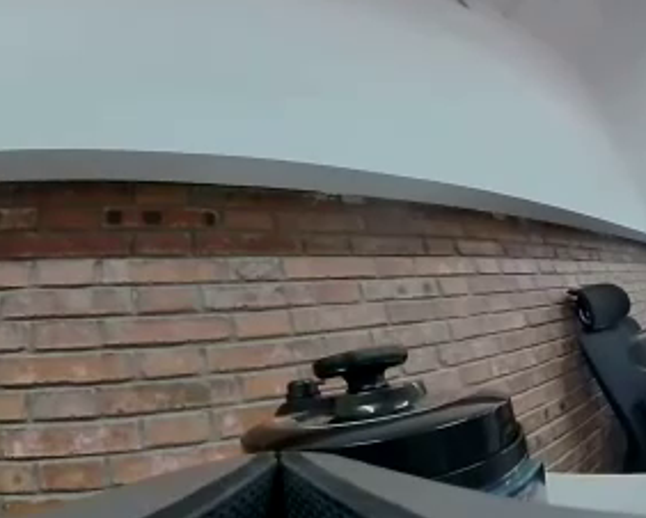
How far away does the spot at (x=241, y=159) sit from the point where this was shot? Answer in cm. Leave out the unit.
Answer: 62.4
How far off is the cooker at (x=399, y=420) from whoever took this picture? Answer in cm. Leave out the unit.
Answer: 22.7
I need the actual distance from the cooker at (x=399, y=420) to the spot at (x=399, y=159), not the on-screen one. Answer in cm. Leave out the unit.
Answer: 68.0
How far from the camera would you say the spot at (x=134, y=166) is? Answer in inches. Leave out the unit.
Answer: 22.3
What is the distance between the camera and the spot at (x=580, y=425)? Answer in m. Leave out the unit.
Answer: 0.994
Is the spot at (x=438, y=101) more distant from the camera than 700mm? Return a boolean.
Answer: true
